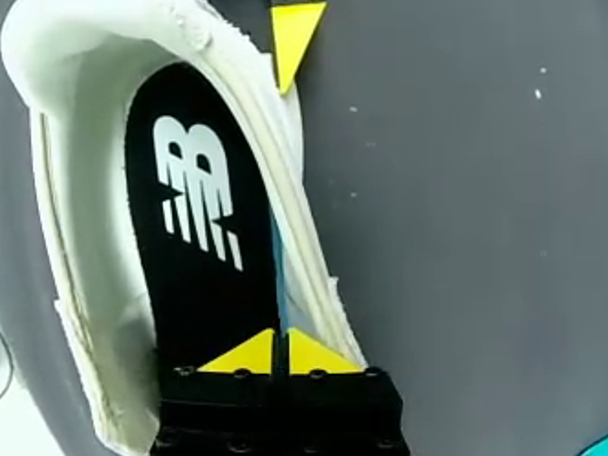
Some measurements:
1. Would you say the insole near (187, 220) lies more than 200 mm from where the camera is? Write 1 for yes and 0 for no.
0
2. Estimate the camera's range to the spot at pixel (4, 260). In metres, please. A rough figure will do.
Looks like 0.19 m.
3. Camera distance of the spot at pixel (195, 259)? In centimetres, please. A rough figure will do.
Around 14 cm.
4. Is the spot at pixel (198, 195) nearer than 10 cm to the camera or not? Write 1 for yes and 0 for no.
0
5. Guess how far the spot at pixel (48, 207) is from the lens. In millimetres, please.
Its depth is about 97 mm.
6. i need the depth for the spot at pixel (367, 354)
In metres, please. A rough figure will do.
Approximately 0.20 m.
